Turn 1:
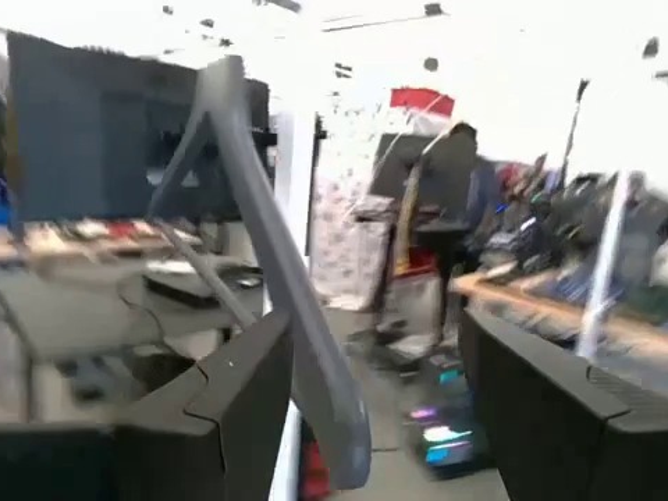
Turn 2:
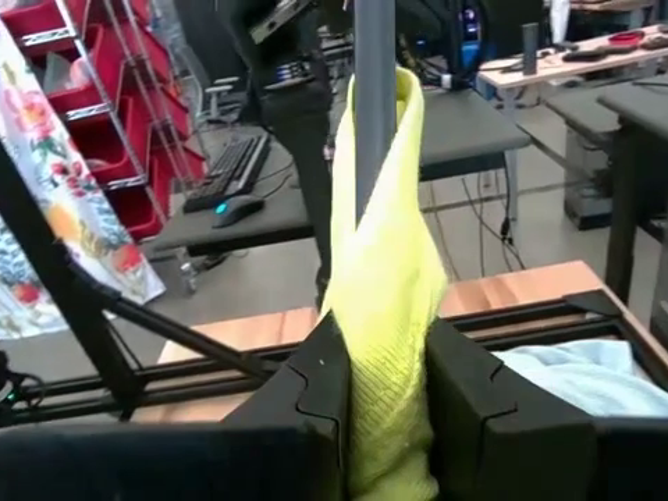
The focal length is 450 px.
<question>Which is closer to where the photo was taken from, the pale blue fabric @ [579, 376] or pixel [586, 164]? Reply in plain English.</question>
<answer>It's the pale blue fabric @ [579, 376].</answer>
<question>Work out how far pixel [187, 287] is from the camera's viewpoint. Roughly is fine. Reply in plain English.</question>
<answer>Somewhere near 8 ft.</answer>
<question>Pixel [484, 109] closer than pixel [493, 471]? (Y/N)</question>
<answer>N</answer>
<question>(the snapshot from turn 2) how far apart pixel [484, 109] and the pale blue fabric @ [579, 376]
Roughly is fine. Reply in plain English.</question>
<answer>I'd say 2 ft.</answer>
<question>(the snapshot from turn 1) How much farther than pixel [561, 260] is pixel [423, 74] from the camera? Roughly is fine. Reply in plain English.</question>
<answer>Around 4 ft deeper.</answer>
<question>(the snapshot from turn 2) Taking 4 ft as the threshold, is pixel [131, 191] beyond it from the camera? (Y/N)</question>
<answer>Y</answer>
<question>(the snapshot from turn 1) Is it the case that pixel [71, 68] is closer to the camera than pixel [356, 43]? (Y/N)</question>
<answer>Y</answer>
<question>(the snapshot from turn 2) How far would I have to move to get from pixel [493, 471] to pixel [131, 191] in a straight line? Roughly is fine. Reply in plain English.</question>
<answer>Best guess: 8 ft.</answer>
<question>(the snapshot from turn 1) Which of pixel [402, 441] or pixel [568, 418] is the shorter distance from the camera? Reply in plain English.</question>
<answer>That's pixel [568, 418].</answer>
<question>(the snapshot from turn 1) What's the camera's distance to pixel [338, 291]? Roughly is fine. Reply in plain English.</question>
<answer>It's roughly 13 ft from the lens.</answer>
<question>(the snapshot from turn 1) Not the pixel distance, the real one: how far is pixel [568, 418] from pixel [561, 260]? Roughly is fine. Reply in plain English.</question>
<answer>It comes to 8 ft.</answer>
